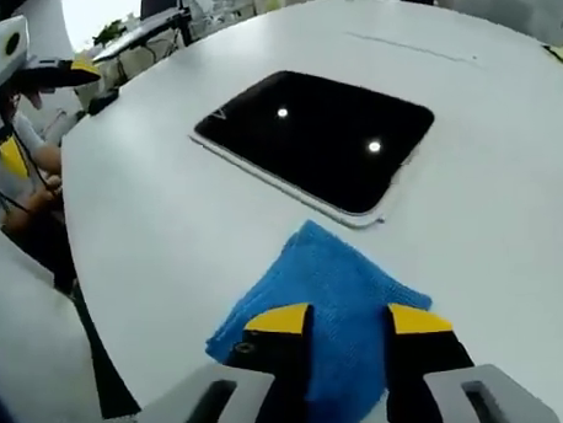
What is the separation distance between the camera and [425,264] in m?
0.150

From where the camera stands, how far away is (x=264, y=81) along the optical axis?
341 millimetres

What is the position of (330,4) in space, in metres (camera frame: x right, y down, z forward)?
(0.139, -0.764, 0.723)

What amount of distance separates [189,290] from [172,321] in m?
0.028

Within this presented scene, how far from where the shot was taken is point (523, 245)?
0.433 feet

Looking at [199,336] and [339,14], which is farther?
[339,14]

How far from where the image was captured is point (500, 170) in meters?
0.175

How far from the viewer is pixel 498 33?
42.8 cm

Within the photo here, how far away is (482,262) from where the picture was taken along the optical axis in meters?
0.138

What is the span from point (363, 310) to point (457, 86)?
0.328 metres

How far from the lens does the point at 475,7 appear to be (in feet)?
1.819

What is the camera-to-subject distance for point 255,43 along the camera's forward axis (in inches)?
19.55

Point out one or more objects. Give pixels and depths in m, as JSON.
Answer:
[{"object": "blue cloth", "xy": [327, 312], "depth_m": 0.133}]

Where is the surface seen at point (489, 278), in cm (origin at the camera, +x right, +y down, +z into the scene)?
(13.7, 5.0, 12.9)

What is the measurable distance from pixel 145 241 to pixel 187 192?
63 mm

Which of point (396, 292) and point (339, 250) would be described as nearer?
point (396, 292)

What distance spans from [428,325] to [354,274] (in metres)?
0.061

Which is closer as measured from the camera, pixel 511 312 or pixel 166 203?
pixel 511 312
